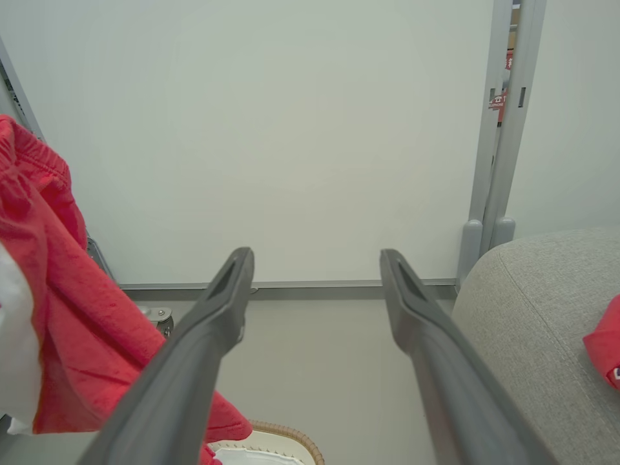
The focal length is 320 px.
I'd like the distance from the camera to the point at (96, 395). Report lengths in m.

0.180

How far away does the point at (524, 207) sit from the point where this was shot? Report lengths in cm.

67.1

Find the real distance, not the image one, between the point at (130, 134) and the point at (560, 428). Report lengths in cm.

82.6

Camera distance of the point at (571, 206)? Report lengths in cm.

65.7

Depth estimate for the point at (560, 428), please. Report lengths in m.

0.253

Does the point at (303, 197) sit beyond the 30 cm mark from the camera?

Yes

